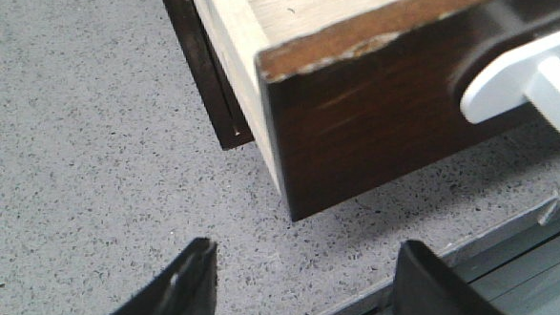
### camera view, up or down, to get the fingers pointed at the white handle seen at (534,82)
up

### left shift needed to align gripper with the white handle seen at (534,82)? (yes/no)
No

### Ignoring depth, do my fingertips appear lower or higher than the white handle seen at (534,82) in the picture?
Lower

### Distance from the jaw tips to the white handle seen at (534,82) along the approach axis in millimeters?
35

